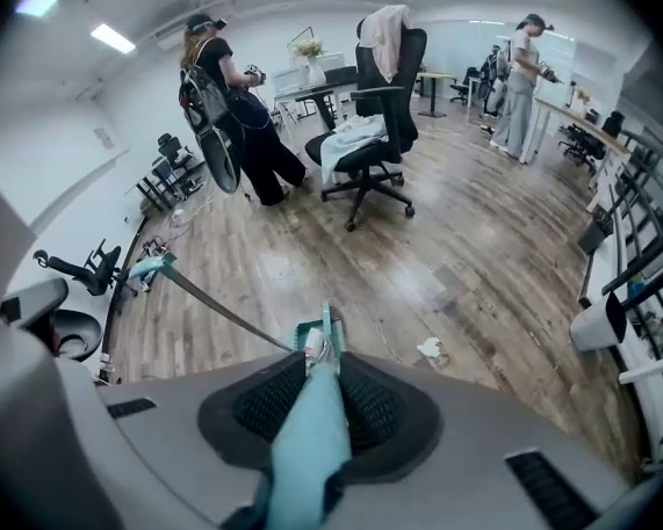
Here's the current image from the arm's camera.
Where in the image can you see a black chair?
393,114
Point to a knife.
I can't tell, because I don't see any knife.
